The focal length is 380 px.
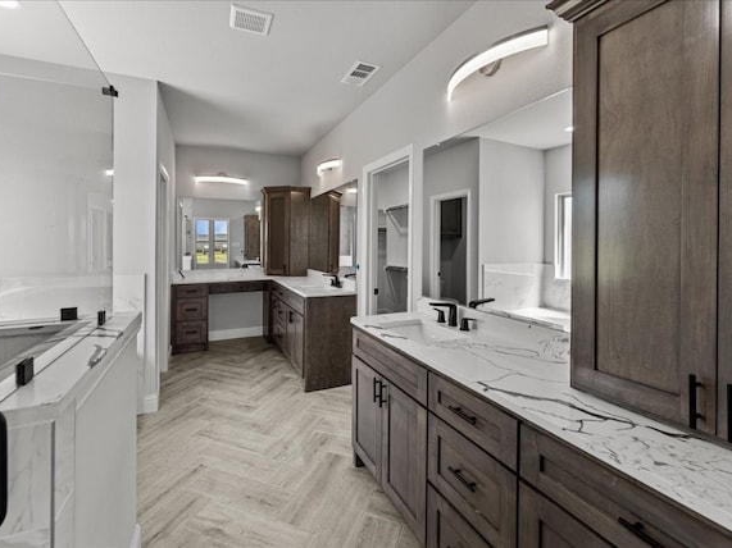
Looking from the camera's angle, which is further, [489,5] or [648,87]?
[489,5]

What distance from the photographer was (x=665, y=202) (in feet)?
3.30

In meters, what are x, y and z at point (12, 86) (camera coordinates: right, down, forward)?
(-0.85, -0.45, 0.87)

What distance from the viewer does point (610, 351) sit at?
45.5 inches

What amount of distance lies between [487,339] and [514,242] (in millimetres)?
542

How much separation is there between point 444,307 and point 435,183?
0.83m

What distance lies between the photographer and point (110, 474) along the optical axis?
4.28 ft

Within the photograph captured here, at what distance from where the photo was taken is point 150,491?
2.10 metres

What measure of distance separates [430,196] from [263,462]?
2.09m

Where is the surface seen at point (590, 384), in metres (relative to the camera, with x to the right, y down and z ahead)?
(0.71, 0.35, 1.22)

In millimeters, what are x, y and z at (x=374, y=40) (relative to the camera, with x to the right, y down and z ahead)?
(58, -1629, 2627)

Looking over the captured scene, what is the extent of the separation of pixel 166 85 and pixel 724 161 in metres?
3.83

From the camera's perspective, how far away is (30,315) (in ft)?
3.23

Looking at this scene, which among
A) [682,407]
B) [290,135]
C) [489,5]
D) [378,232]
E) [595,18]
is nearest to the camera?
[682,407]

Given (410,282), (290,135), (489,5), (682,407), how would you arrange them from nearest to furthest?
(682,407), (489,5), (410,282), (290,135)

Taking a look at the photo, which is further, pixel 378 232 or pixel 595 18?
pixel 378 232

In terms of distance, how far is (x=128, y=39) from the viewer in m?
2.54

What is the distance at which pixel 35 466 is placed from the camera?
77 cm

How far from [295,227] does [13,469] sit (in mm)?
4497

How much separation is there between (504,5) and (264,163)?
4.31 metres

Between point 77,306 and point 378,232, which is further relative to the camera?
point 378,232

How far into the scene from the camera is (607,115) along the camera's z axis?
1.16 meters

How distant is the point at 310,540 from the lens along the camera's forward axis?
5.87 ft
